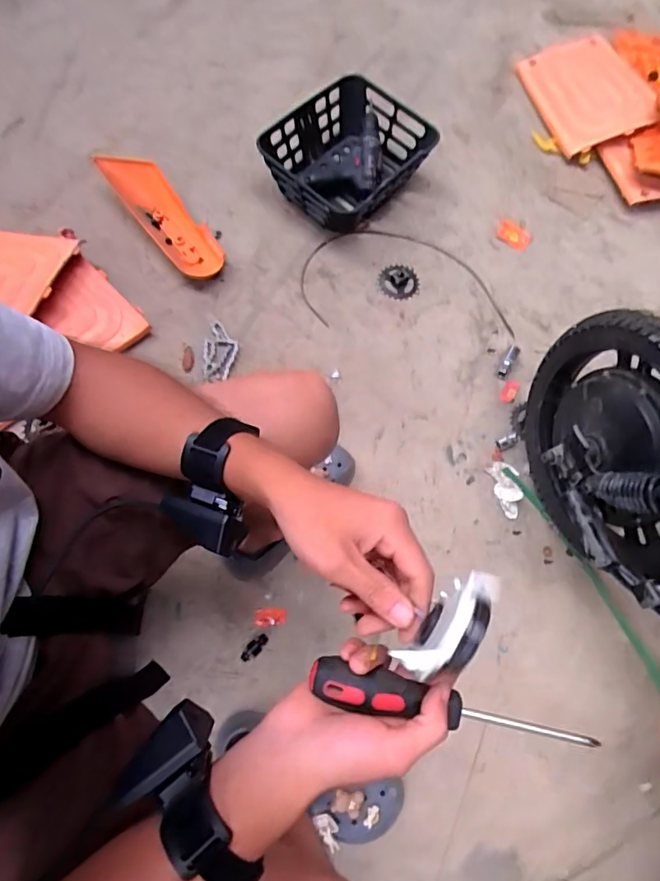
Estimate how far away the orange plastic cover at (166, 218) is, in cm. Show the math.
Edge pixels: (111, 156), (213, 277)
Real size ~ 32.7 cm
Apparent size = sqrt((213 - 111)**2 + (277 - 156)**2) = 158 px
Focal length ~ 500 px
Distance = focal length * real size / apparent size = 500 * 32.7 / 158 = 103.5 cm
